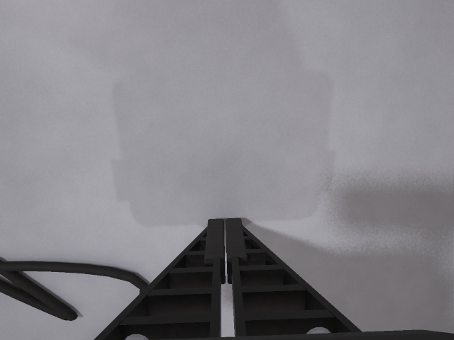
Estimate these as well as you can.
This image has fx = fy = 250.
The horizontal offset in the image from the tool tip to the surface at x=447, y=54 is 9 centimeters to the right.
The z-distance from the camera to the surface at x=360, y=309 is 15 centimeters.
Relative to the gripper's fingertips, the surface at x=385, y=25 is positioned 6 centimeters to the right, 9 centimeters up and 1 centimeter forward.
The off-center distance of the surface at x=360, y=309 from the gripper centerline is 8 centimeters to the right.
